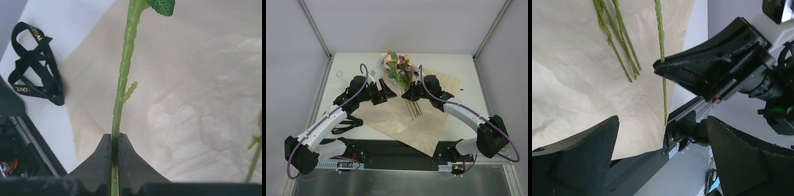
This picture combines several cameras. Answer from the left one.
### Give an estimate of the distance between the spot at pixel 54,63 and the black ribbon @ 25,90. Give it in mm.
Approximately 105 millimeters

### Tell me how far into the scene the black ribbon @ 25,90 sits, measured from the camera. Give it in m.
Approximately 0.498 meters

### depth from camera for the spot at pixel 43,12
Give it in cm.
Approximately 52.4 centimeters

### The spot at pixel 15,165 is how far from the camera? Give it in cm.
Approximately 47.1 centimeters

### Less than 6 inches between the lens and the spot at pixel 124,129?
No

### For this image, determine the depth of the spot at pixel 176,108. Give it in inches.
Approximately 11.8 inches

